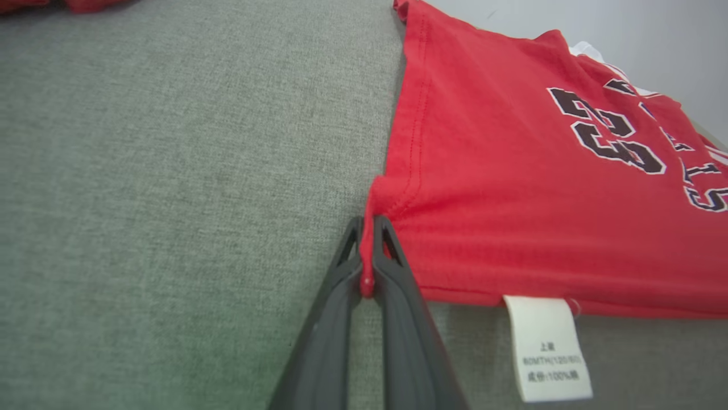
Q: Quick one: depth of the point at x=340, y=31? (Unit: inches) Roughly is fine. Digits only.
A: 8
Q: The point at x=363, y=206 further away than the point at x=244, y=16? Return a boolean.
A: False
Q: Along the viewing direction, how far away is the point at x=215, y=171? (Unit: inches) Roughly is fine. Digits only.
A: 5
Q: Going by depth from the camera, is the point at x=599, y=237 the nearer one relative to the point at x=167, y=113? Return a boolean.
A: False
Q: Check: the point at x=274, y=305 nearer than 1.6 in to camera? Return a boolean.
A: False
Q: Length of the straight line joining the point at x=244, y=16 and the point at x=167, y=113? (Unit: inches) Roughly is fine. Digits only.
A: 4
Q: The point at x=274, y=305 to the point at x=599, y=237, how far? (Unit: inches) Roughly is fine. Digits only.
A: 7
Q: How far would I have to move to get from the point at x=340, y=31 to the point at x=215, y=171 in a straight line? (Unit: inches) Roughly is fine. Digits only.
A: 6
